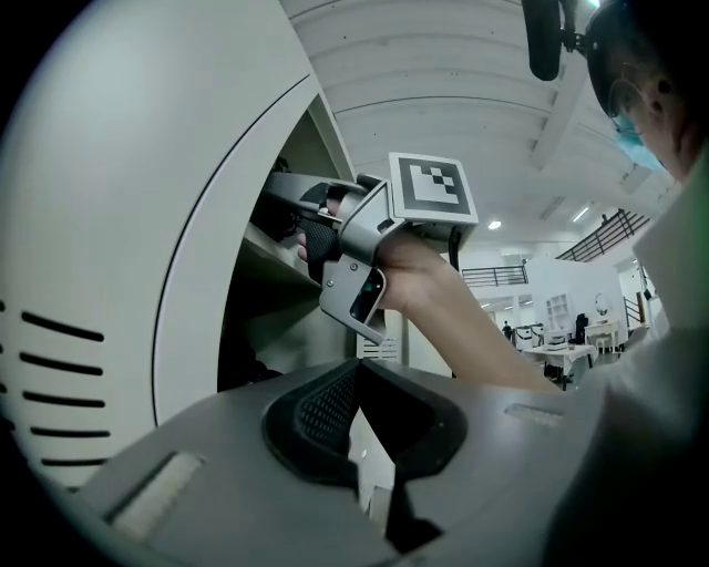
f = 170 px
**Question:** Looking at this photo, is the point at <225, 236> farther from the camera than the point at <300, 331>?
**Answer:** No

**Question:** what is distance of the point at <403, 351> to the camera
**Answer:** Roughly 30.2 cm from the viewpoint.

**Question:** Quick one: depth of the point at <440, 358>?
**Answer:** It's 31.4 cm away.

**Question:** Please tell me the depth of the point at <470, 342> as seen from the camera.
**Answer:** 12.2 cm from the camera.

**Question:** Guess how far the point at <339, 305> is from the lens.
**Answer:** 12.4 cm or so.

